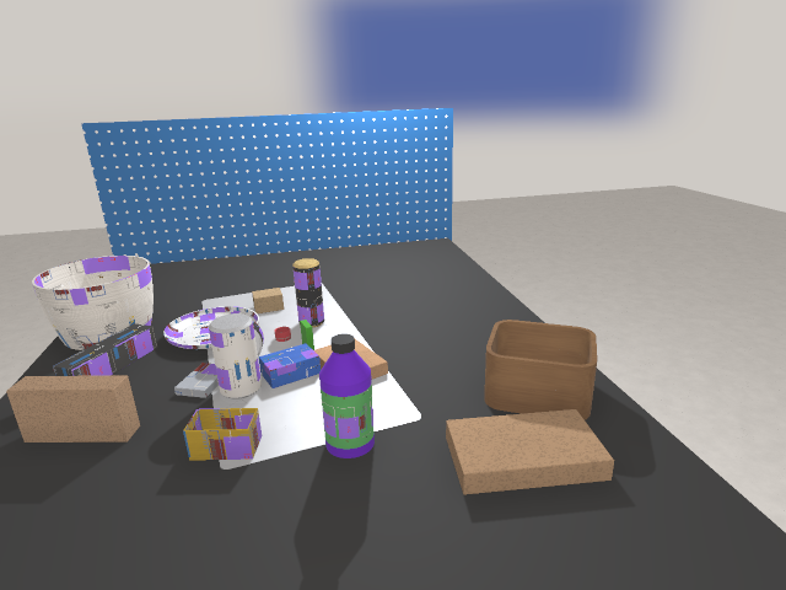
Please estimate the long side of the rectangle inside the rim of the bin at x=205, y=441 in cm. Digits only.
8
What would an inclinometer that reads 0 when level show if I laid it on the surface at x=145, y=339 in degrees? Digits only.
89
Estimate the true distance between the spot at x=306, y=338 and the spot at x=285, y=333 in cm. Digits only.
8
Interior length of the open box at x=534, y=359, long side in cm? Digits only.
14
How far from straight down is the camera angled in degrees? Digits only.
68
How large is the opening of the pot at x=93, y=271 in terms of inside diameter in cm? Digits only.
20
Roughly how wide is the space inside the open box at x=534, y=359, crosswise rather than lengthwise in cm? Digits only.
12
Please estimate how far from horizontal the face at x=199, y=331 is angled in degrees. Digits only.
0
